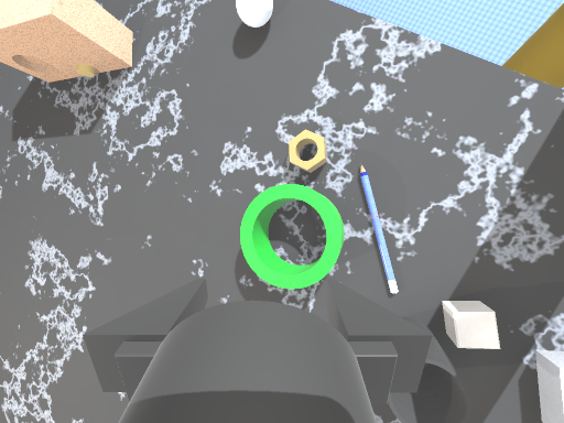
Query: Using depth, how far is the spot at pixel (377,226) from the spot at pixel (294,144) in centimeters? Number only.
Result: 12.4
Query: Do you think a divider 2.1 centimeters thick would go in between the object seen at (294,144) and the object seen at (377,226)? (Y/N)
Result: Y
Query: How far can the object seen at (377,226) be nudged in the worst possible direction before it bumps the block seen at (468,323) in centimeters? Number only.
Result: 4.1
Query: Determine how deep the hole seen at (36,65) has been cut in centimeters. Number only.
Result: 1.2
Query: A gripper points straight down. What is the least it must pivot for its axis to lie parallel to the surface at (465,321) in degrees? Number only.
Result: 90
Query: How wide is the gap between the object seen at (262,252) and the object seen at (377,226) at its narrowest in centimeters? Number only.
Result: 3.0
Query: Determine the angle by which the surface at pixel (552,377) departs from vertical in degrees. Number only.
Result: 0
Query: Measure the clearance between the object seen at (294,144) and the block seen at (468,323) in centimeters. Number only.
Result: 18.5
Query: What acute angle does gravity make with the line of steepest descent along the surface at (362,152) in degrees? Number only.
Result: 90
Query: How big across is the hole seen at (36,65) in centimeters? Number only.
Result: 4.9
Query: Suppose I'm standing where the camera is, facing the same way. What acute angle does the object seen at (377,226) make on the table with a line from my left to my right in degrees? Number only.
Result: 76
